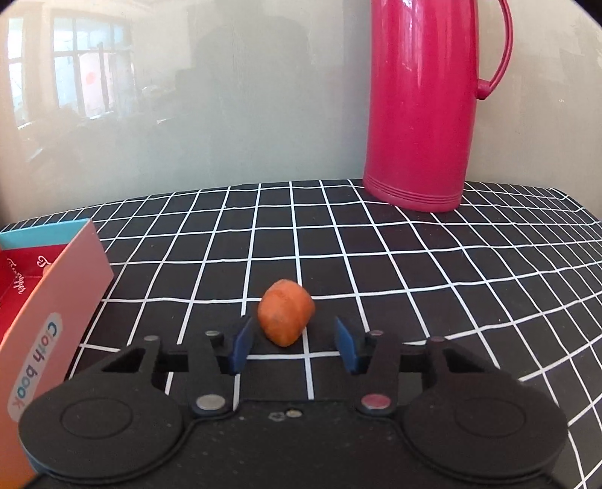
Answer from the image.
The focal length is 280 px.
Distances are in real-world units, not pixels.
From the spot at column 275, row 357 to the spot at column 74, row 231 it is 18.7 centimeters.
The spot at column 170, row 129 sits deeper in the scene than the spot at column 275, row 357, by 18.1 centimeters.
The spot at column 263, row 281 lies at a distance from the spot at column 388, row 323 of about 9.2 centimeters.
